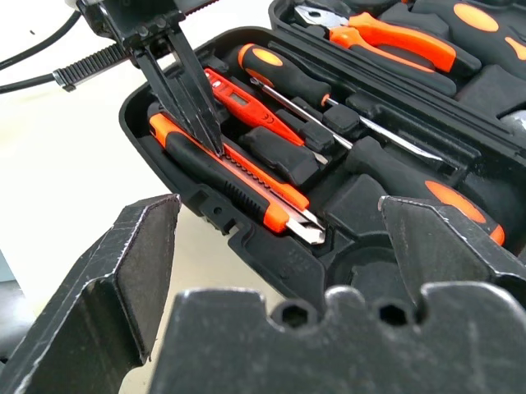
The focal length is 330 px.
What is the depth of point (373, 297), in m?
0.153
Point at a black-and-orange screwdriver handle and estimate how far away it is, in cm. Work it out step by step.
Position in the image: (267, 66)
Opposite edges: (276, 88), (291, 61)
Apparent size = sqrt((291 - 276)^2 + (88 - 61)^2) = 31 px
Real size ≈ 2.3 cm
Depth = focal length * real size / apparent size = 330 * 2.3 / 31 = 24.5 cm
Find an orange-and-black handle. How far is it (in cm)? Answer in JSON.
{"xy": [403, 180], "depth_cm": 17.5}
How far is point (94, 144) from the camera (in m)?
0.246
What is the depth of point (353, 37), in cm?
23.9
